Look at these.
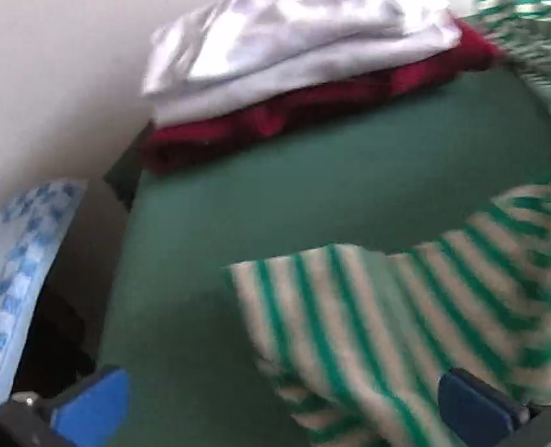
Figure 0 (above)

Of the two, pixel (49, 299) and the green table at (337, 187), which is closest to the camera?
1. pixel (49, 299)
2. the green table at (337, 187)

2. the green table at (337, 187)

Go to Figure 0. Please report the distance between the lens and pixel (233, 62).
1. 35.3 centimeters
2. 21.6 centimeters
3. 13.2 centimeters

1. 35.3 centimeters

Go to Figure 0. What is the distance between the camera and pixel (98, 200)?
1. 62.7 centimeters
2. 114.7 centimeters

1. 62.7 centimeters

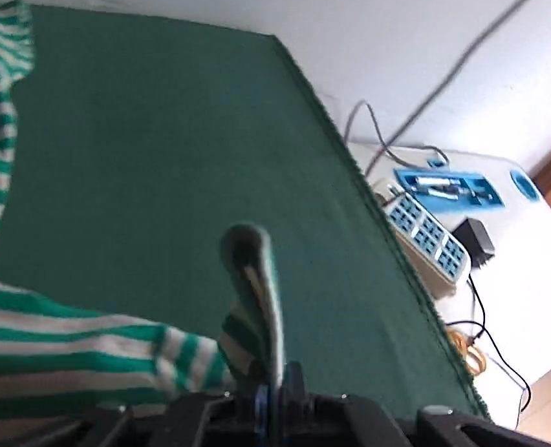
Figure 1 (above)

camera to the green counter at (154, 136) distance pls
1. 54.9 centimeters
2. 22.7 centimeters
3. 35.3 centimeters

3. 35.3 centimeters

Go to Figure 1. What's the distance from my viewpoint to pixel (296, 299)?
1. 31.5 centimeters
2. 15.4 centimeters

1. 31.5 centimeters

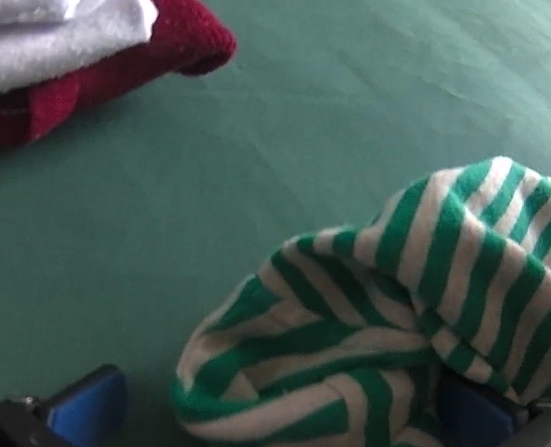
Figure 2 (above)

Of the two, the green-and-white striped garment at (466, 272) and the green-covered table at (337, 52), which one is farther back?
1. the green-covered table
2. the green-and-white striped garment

1. the green-covered table

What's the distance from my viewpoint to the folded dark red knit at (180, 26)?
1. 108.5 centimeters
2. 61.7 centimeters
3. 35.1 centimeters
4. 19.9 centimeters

4. 19.9 centimeters

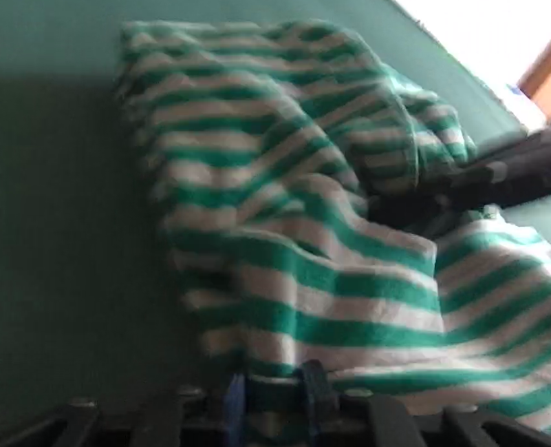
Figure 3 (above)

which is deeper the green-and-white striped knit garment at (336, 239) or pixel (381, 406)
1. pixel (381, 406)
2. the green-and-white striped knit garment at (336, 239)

2. the green-and-white striped knit garment at (336, 239)

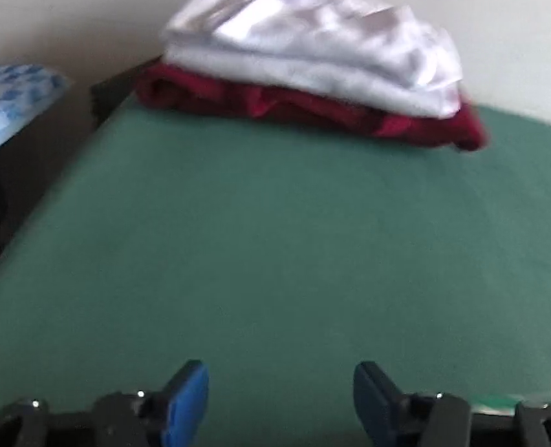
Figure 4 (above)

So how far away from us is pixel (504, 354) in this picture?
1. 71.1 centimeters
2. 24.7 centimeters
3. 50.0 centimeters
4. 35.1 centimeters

2. 24.7 centimeters

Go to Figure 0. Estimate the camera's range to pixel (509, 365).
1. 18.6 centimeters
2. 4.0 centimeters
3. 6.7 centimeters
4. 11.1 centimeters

1. 18.6 centimeters

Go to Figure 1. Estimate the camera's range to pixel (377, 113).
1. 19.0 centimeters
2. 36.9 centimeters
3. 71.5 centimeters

3. 71.5 centimeters

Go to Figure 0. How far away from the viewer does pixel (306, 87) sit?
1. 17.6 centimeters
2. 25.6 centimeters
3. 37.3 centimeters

3. 37.3 centimeters

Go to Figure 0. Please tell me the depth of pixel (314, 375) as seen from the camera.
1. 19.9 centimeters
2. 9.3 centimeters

1. 19.9 centimeters

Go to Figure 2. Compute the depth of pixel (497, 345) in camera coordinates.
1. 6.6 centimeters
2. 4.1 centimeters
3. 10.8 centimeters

3. 10.8 centimeters

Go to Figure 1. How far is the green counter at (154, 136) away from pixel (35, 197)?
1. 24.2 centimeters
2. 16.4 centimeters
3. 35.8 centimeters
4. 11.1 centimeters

4. 11.1 centimeters

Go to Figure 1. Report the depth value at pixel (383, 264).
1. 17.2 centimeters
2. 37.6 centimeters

2. 37.6 centimeters

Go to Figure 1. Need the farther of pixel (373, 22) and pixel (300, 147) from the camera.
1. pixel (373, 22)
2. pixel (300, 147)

1. pixel (373, 22)

